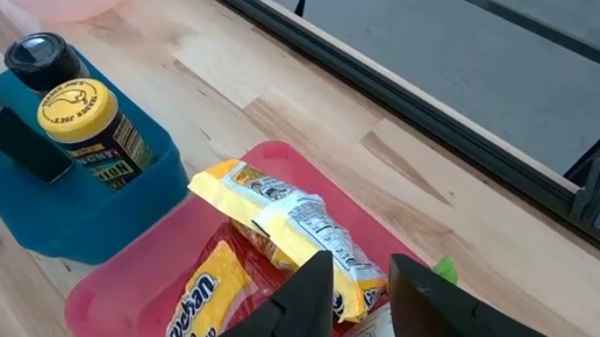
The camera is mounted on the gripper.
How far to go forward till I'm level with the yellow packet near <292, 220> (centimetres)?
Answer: 8.6
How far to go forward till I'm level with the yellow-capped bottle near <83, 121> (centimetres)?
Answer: 15.5
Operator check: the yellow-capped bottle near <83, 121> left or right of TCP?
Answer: left
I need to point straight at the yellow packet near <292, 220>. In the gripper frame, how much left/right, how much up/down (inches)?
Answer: left by 1.2; down by 0.8
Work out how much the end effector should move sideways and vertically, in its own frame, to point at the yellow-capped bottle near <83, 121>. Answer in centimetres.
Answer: left by 17.2; up by 2.0
